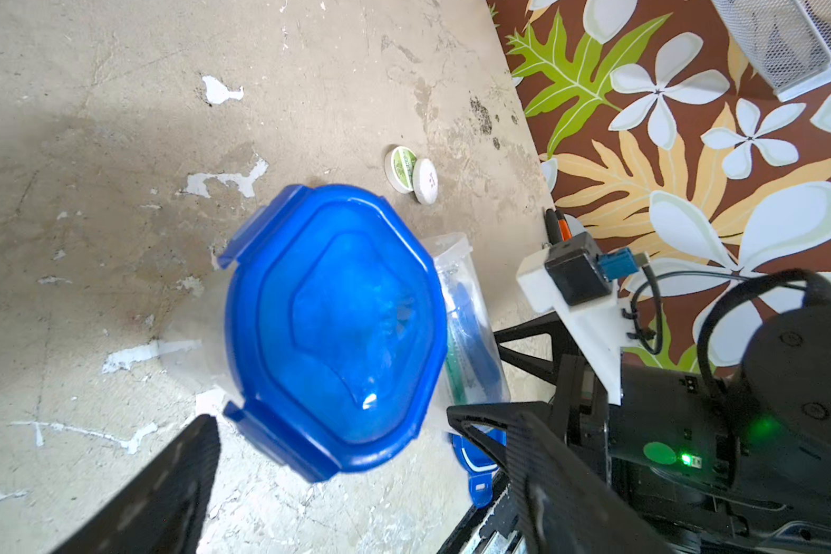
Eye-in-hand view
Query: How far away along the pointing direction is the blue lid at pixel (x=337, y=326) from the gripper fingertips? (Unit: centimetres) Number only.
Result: 2.3
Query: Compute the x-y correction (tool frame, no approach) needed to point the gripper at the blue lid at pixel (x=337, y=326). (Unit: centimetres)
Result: left: 1.0, up: 1.5
